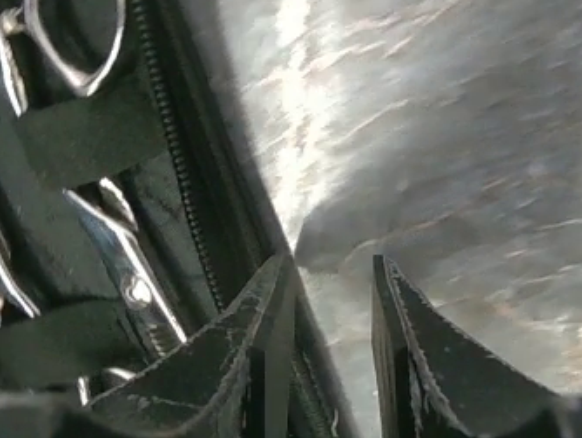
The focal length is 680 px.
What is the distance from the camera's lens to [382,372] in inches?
5.48

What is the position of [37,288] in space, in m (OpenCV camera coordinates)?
(-0.063, 0.017, 0.175)

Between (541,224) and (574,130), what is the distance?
0.021 m

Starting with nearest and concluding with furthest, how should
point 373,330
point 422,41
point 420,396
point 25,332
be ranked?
point 420,396 < point 422,41 < point 373,330 < point 25,332

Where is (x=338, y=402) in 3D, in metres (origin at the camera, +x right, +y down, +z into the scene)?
(0.012, 0.045, 0.169)

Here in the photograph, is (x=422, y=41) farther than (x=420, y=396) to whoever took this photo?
Yes

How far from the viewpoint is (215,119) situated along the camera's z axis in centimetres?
15.1

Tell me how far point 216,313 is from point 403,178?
0.178 feet

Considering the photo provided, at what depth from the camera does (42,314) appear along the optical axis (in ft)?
0.573

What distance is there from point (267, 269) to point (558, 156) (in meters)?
0.062

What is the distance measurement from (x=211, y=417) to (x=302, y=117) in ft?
0.283

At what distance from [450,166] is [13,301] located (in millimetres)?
113

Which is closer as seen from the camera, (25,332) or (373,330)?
(373,330)

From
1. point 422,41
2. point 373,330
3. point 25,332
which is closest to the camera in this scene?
point 422,41

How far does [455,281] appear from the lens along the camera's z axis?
0.148m

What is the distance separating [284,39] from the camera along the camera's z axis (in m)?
0.141

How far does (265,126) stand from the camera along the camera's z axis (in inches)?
5.88

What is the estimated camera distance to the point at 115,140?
152mm

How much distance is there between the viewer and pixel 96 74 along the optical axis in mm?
148

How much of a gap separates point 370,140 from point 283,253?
0.106 feet

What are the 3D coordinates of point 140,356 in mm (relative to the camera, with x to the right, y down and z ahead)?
(-37, 34, 173)

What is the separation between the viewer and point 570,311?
0.464 feet

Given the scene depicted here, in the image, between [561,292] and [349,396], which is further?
[349,396]
